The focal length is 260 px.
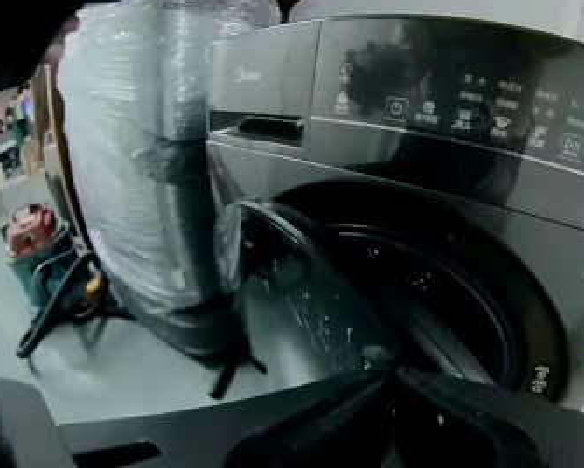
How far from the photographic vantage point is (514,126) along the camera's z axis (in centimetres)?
12.8

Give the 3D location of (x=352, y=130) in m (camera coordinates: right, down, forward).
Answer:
(0.046, -0.088, 0.211)

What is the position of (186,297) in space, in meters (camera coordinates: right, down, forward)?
(-0.296, 0.169, 0.749)

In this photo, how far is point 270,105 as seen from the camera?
10.66 inches

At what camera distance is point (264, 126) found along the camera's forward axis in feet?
0.949

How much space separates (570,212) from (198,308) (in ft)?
2.738

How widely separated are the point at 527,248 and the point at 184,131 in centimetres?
68.2

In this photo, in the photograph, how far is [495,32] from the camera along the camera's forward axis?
4.59 inches

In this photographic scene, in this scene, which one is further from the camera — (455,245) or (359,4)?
(359,4)

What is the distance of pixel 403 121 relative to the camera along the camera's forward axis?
18.0cm

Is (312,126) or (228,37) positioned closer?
(312,126)

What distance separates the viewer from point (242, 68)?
0.946 ft

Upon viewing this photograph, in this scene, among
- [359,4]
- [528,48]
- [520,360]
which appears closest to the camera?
[528,48]

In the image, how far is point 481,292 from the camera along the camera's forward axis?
7.27 inches

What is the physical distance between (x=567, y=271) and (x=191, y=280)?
0.775 metres

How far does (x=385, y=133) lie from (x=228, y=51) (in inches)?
9.26

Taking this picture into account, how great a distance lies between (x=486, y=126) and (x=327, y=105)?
134 mm

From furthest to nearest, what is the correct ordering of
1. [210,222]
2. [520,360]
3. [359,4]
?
[359,4] → [210,222] → [520,360]

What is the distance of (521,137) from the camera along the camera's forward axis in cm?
12.7

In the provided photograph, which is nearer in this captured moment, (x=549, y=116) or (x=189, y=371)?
(x=549, y=116)

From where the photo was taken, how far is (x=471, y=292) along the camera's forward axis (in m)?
0.191

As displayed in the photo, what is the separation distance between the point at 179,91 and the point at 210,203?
10.72 inches

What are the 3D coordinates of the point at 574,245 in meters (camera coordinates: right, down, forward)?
(0.199, 0.007, 0.118)
